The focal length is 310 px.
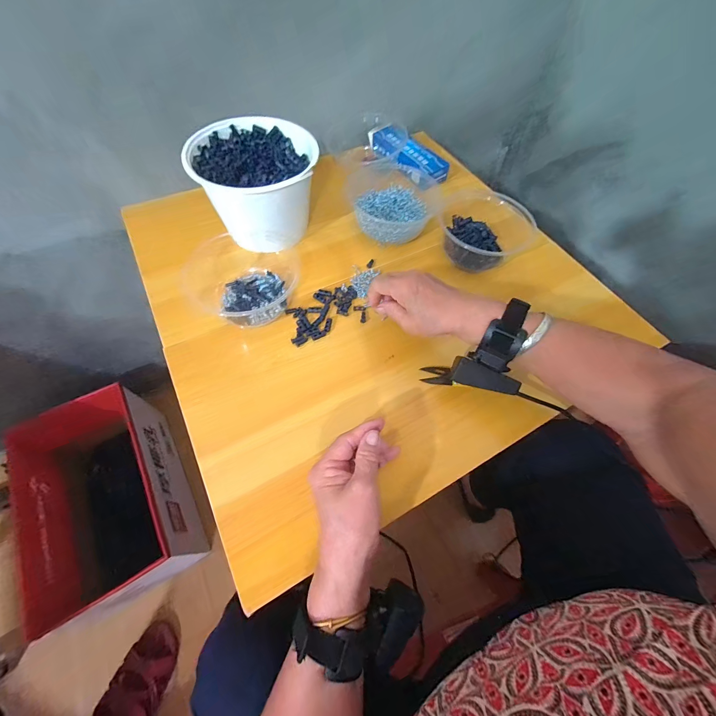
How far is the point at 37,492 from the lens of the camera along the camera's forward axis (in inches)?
24.27

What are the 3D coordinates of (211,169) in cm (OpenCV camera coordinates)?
(-18.9, -24.2, 40.4)

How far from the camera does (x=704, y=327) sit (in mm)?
695

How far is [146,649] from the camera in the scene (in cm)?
61.9

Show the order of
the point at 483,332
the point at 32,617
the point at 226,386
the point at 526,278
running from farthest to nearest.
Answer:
1. the point at 32,617
2. the point at 526,278
3. the point at 226,386
4. the point at 483,332

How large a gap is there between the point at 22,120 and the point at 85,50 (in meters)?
0.116

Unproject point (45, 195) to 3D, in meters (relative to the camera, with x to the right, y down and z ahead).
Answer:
(-0.453, -0.236, 0.455)

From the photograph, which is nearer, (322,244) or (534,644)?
(534,644)

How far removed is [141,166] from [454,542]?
3.174 feet

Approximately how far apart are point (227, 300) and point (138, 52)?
354 mm

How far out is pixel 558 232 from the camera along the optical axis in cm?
86.0

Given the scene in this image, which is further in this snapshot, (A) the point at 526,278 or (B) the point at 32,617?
(B) the point at 32,617

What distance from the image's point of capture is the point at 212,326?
425mm

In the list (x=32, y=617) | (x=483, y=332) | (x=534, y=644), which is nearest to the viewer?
(x=534, y=644)

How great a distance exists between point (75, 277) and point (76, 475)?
1.424ft

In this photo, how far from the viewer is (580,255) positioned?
84.5 cm

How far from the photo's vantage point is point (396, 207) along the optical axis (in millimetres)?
511

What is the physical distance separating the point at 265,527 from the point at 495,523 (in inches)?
25.07

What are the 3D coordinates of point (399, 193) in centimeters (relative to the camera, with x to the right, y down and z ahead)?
(6.9, -27.2, 51.9)

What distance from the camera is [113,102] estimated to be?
0.429m

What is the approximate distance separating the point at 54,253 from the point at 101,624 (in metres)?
0.711

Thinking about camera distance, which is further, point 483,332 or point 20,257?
point 20,257

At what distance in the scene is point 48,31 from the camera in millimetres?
359
